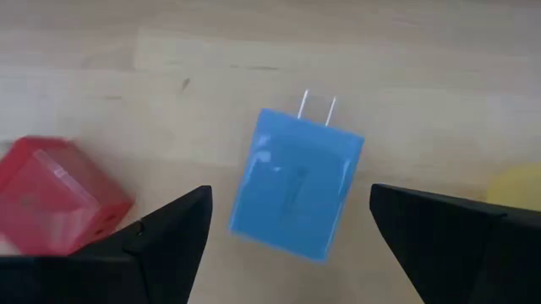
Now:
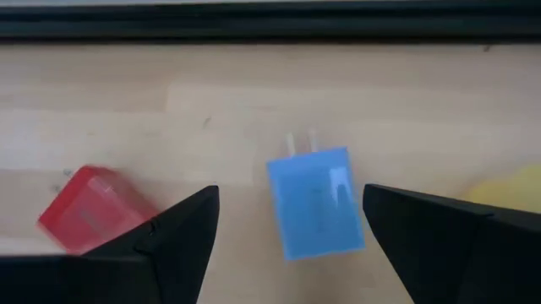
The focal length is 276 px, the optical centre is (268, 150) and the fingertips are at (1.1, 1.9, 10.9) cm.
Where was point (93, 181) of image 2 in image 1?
[38, 157]
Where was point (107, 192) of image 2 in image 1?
[54, 171]
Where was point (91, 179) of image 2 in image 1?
[36, 153]
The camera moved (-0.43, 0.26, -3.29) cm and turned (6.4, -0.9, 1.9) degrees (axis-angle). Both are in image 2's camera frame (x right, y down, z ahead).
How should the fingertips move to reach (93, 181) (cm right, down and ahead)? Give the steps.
Match in image 1: (38, 157)
Lens distortion: small
With the camera's turn undone = (38, 157) rotated by (-6.4, 0.9, -1.9) degrees = (44, 195)
Parallax in x = 44 - 93 = -49 px
Pixels from centre = 44 - 268 = -224 px
Depth = (focal length * move right - pixels from centre * move ahead) / parallax = (276 * (-0.43) - (-224) * (-3.29)) / (-49) = (-118.68 - 736.96) / (-49) = -855.64 / (-49) = 17.5 cm
Right of the camera ≈ -11.3 cm
Down from the camera ≈ 2.0 cm
From the fingertips = (right, down, depth) - fingertips = (-11.3, 2.0, 17.5) - (1.1, 1.9, 10.9) = (-12.4, 0.1, 6.6) cm
Between the fingers? no
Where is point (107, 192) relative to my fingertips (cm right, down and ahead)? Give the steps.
Match in image 1: (54, 171)
Lens distortion: small
With the camera's turn undone = (54, 171) rotated by (-6.4, 0.9, -1.9) degrees = (59, 209)
Parallax in x = 59 - 107 = -48 px
Pixels from centre = 59 - 268 = -209 px
Depth = (focal length * move right - pixels from centre * move ahead) / parallax = (276 * (-0.43) - (-209) * (-3.29)) / (-48) = (-118.68 - 687.61) / (-48) = -806.29 / (-48) = 16.8 cm
Right of the camera = (x - centre x) * depth / focal length = (107 - 268) * 16.8 / 276 = -9.8 cm
Down from the camera = (y - centre y) * depth / focal length = (192 - 150) * 16.8 / 276 = 2.6 cm
From the fingertips = (right, down, depth) - fingertips = (-9.8, 2.6, 16.8) - (1.1, 1.9, 10.9) = (-10.9, 0.7, 5.9) cm
Between the fingers? no
